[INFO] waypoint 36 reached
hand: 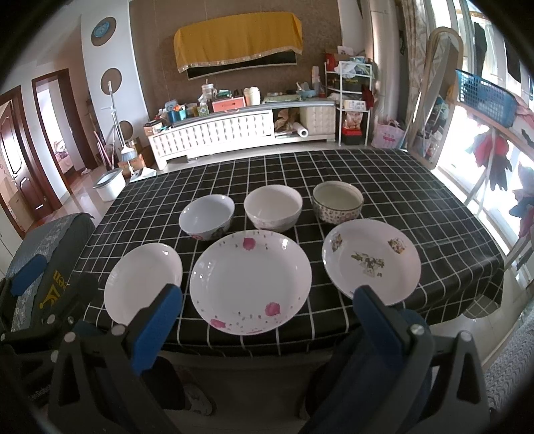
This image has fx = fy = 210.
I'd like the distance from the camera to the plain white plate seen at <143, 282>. 32.8 centimetres.
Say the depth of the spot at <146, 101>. 156.7 centimetres.
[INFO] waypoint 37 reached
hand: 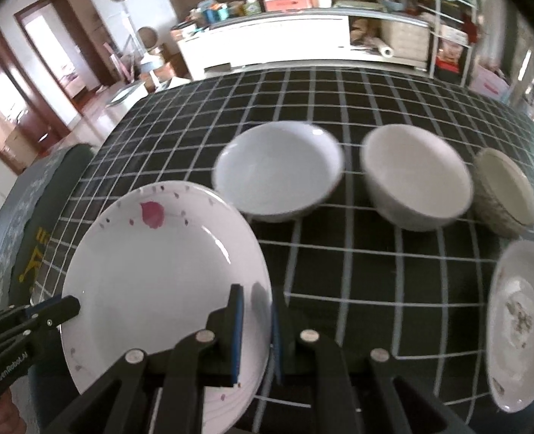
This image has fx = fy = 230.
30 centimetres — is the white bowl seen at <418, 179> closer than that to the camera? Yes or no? Yes.
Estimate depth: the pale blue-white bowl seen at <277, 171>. 23.2 centimetres.
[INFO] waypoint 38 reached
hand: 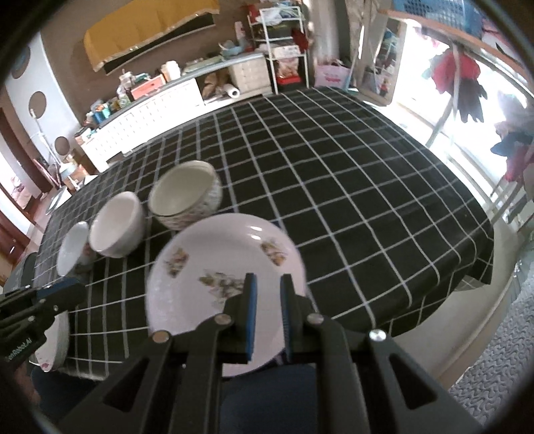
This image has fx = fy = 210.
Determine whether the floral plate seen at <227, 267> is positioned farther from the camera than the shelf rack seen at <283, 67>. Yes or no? No.
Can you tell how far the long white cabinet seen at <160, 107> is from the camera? 126.4 centimetres.
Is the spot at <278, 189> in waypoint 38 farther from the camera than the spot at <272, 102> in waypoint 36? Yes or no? No.
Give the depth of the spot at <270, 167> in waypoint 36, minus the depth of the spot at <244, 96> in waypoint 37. 23.7 centimetres.
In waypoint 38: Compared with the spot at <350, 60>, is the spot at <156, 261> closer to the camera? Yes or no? Yes.
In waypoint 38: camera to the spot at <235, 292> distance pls 21.3 centimetres.
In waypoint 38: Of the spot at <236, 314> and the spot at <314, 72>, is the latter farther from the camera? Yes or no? Yes.
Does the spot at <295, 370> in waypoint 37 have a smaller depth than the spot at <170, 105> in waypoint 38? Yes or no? Yes.
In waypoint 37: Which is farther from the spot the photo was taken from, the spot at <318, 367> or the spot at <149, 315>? The spot at <149, 315>.
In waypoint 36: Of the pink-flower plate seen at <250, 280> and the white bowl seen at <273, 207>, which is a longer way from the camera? The white bowl.
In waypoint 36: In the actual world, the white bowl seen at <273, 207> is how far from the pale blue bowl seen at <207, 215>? 14.1 centimetres.
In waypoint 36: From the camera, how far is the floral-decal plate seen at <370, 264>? 31.8 centimetres.
